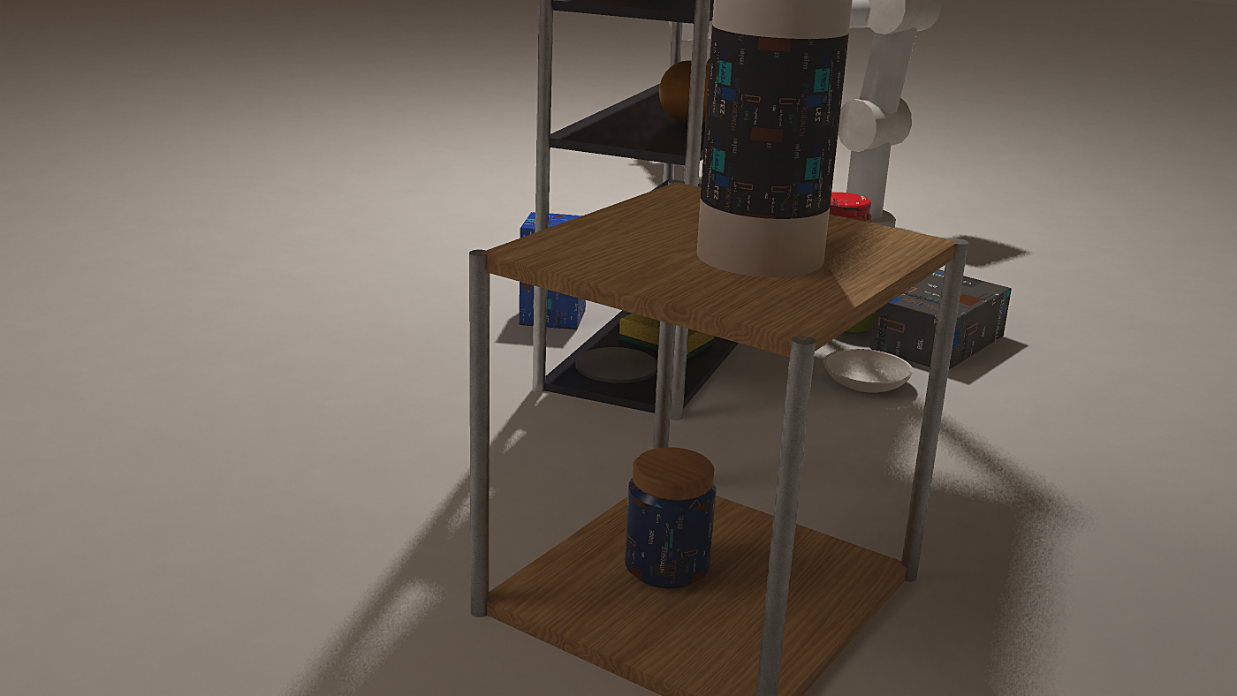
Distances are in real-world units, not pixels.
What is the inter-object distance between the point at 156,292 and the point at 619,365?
2.020ft

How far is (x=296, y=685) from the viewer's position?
0.87 meters

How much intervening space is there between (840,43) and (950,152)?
177.8 cm

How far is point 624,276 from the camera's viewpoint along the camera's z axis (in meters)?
0.82

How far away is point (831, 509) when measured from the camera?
1.13 m

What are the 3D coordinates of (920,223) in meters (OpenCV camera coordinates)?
(0.482, -0.200, 2.004)

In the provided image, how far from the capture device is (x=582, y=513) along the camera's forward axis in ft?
3.63

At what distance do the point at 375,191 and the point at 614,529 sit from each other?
113.8 cm

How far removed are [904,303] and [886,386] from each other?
0.500 ft

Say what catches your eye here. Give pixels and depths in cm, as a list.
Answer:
- jar [670,518]: 94.8 cm
- coaster [616,365]: 138.3 cm

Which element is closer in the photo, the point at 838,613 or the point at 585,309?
the point at 838,613

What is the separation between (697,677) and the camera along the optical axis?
87.7 cm

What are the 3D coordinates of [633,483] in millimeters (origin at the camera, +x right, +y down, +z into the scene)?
(12, 105, 971)

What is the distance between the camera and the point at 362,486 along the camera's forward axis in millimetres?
1135

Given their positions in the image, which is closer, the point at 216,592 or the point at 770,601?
the point at 770,601

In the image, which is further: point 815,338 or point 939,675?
point 939,675

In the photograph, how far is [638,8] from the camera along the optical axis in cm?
116.2

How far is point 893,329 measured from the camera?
57.76 inches
